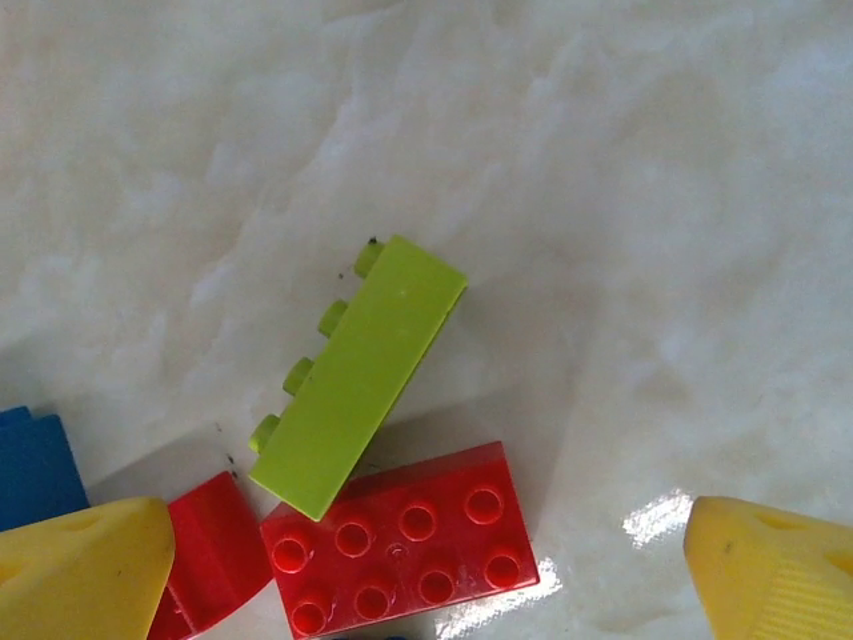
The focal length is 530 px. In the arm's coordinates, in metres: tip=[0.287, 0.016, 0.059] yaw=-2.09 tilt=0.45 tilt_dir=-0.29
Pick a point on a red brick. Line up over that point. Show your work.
Red brick: pixel (400, 540)
Where the gripper would land: (442, 472)
Gap right in the picture ≈ -0.010 m
Gap up in the picture ≈ -0.016 m
Picture right, in the arm's axes = (cos(yaw), sin(yaw)) = (cos(-2.09), sin(-2.09)) = (-0.496, -0.868)
Picture up, in the arm's axes = (-sin(yaw), cos(yaw)) = (0.868, -0.496)
Move = gap right × picture right + gap up × picture up = -0.010 × (-0.496, -0.868) + (-0.016) × (0.868, -0.496) = (-0.009, 0.017) m
Target = tip + move = (0.287, 0.016) + (-0.009, 0.017) = (0.278, 0.033) m
Length of the move = √((-0.009)² + 0.017²) = 0.019 m
Lined up before moving (within 0.02 m)? 0.019 < 0.02, so yes
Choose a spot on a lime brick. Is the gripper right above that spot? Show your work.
Lime brick: pixel (357, 376)
Where the gripper would land: (442, 472)
Gap right in the picture ≈ -0.018 m
Gap up in the picture ≈ 0.024 m
Picture right, in the arm's axes = (cos(yaw), sin(yaw)) = (cos(-2.09), sin(-2.09)) = (-0.496, -0.868)
Picture up, in the arm's axes = (-sin(yaw), cos(yaw)) = (0.868, -0.496)
Move = gap right × picture right + gap up × picture up = -0.018 × (-0.496, -0.868) + 0.024 × (0.868, -0.496) = (0.030, 0.004) m
Target = tip + move = (0.287, 0.016) + (0.030, 0.004) = (0.317, 0.020) m
Length of the move = √(0.030² + 0.004²) = 0.030 m
Lined up (within 0.02 m)? 0.030 ≥ 0.02, so no
